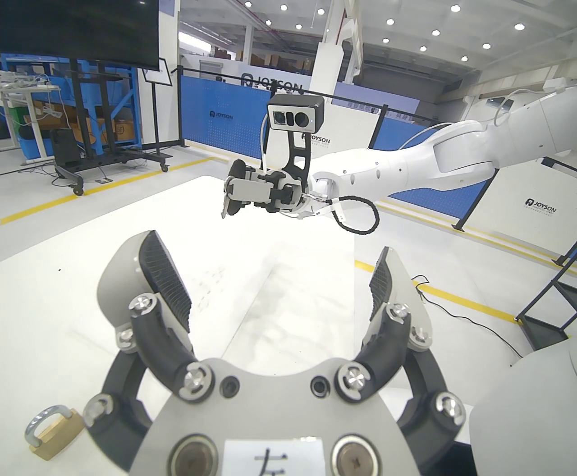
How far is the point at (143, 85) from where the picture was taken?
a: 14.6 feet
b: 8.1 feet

b: 8.1 feet

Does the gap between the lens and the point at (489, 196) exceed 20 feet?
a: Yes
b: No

b: No

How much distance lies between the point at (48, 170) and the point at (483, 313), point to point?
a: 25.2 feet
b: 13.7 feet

b: 13.7 feet

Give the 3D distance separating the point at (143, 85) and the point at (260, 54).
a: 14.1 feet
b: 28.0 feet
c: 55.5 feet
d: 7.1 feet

a: 14.1 feet

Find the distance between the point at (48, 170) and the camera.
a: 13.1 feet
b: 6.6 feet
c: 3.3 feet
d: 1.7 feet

b: 6.6 feet

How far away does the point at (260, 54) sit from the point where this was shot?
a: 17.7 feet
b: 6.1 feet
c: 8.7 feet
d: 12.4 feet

a: 17.7 feet

